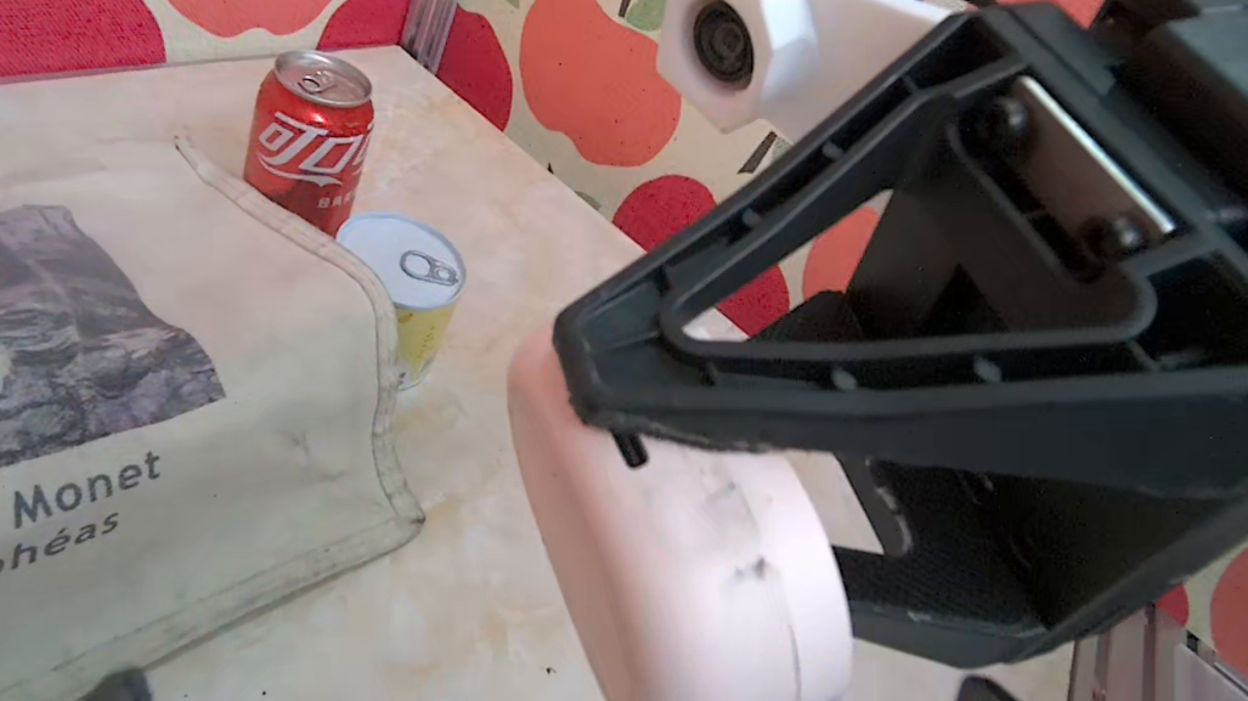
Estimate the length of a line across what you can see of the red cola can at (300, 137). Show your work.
Physical span ≈ 6.1 cm
Opposite edges: (252, 126), (365, 152)
Span in pixels = √((365 − 252)² + (152 − 126)²) = 116 px
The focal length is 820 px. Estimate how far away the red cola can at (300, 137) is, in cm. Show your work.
Depth = focal length × physical span / span in pixels = 820 × 6.1 / 116 = 43.1 cm
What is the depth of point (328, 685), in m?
0.33
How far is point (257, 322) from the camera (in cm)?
35.3
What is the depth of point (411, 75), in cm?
76.8
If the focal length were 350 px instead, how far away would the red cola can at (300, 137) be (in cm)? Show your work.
Depth = focal length × physical span / span in pixels = 350 × 6.1 / 116 = 18.4 cm
